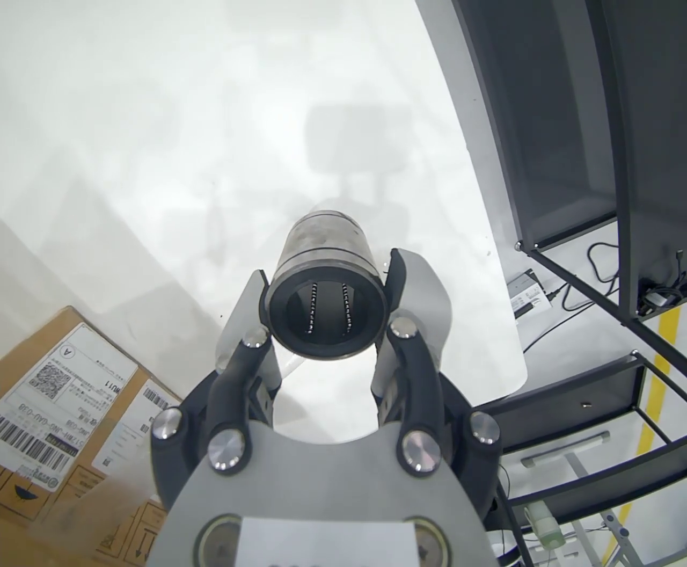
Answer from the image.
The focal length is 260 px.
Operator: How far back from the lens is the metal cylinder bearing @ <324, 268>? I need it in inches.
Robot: It's about 3.7 inches away.
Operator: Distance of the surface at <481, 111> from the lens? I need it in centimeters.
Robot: 68.1 centimeters or so.
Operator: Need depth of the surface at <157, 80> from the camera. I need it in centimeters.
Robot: About 15.5 centimeters from the camera.
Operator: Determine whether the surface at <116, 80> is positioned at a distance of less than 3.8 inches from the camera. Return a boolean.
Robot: false
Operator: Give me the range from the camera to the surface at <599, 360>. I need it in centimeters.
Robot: Looks like 105.2 centimeters.
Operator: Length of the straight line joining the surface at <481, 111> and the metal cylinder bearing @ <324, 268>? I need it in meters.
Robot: The distance is about 0.855 meters.
